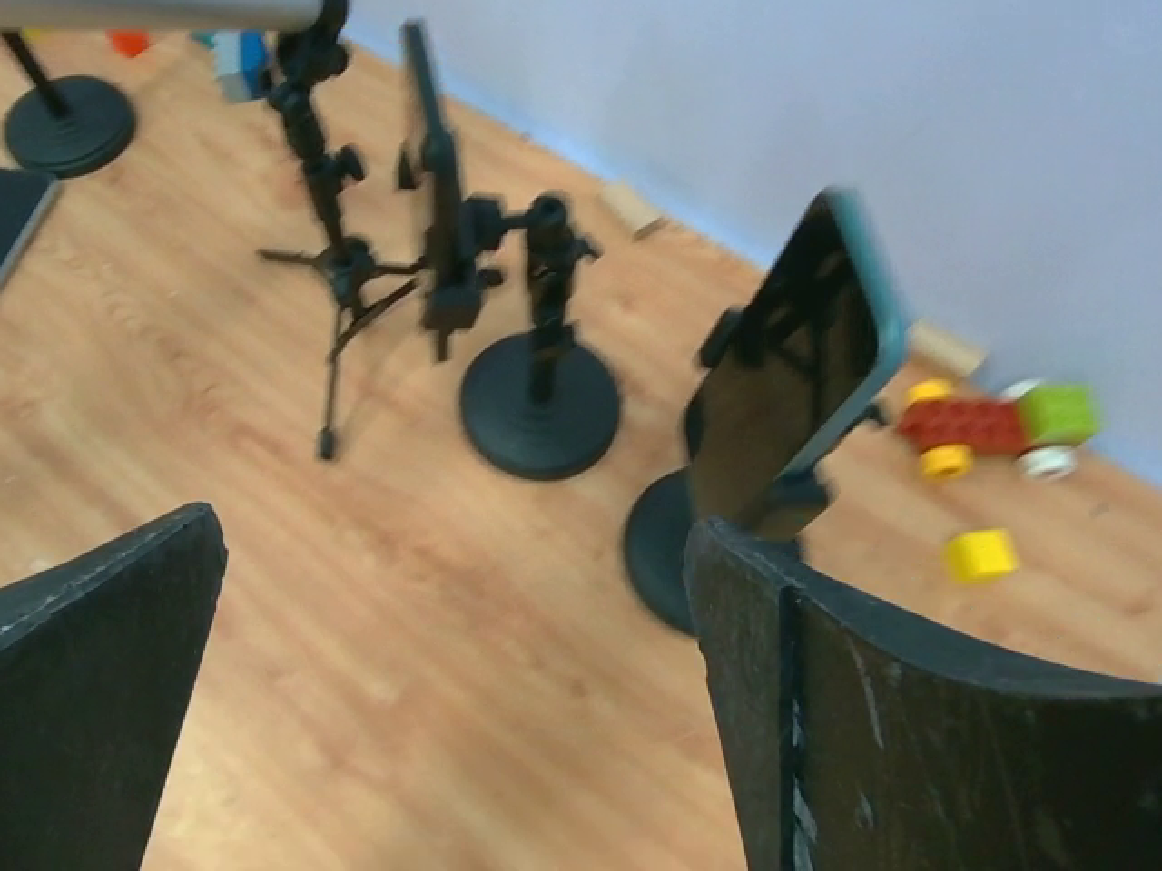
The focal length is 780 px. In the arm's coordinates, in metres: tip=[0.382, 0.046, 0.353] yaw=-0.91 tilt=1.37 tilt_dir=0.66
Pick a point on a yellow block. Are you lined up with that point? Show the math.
Yellow block: pixel (979, 552)
Spot straight below the gripper: (478, 741)
Offset right in the picture ~ 0.302 m
Offset up in the picture ~ 0.102 m
Picture right, in the arm's axes = (cos(yaw), sin(yaw)) = (cos(-0.91), sin(-0.91)) = (0.614, -0.790)
Picture up, in the arm's axes = (-sin(yaw), cos(yaw)) = (0.790, 0.614)
Move = offset right * picture right + offset up * picture up = 0.302 * (0.614, -0.790) + 0.102 * (0.790, 0.614) = (0.266, -0.176) m
New position = tip + move = (0.382, 0.046) + (0.266, -0.176) = (0.648, -0.130) m
Length of the move = sqrt(0.266**2 + (-0.176)**2) = 0.319 m
Lined up (within 0.02 m)? 0.319 >= 0.02, so no
